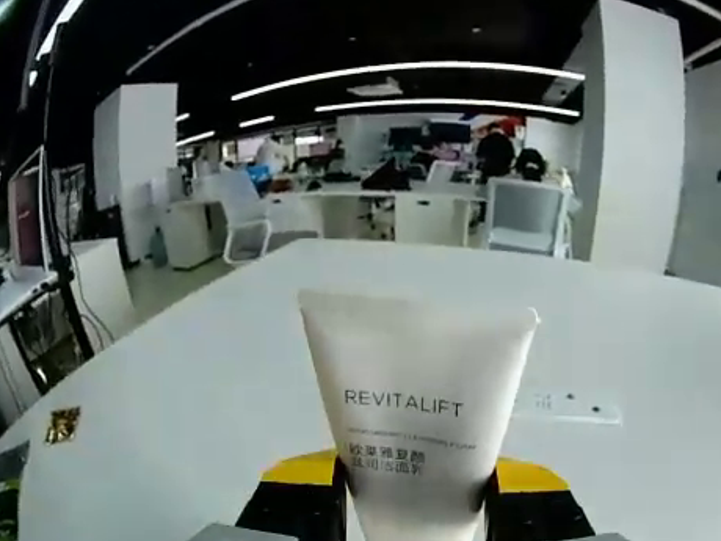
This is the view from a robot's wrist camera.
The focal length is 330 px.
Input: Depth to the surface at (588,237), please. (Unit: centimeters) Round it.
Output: Approximately 208cm.
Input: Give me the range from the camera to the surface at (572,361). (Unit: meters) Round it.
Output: Maybe 0.34m.
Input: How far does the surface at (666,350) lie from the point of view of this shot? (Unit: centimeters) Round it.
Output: I'd estimate 33cm.
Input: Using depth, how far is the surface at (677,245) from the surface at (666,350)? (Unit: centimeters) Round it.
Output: About 280cm apart.
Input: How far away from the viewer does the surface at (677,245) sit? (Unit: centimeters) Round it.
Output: It's roughly 190cm from the lens.
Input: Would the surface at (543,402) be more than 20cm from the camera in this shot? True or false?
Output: True.
